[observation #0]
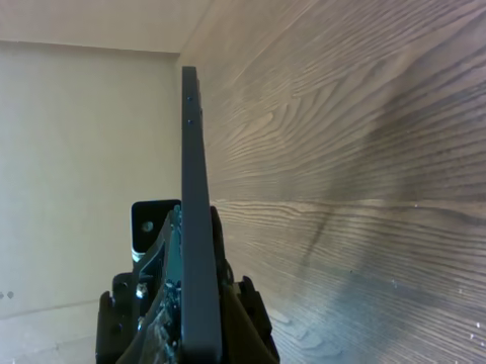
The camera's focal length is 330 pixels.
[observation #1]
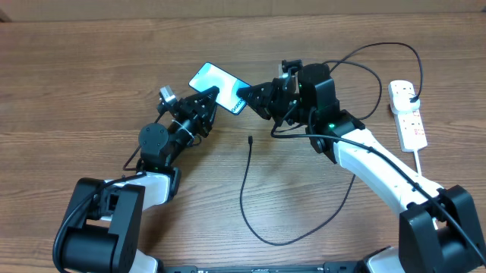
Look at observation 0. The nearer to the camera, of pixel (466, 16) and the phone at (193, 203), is the phone at (193, 203).
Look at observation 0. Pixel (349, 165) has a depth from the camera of 333 mm.
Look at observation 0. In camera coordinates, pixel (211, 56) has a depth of 627 mm.
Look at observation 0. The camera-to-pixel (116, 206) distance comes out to 797 mm.
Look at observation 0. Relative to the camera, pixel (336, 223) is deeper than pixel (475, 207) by 122 mm.
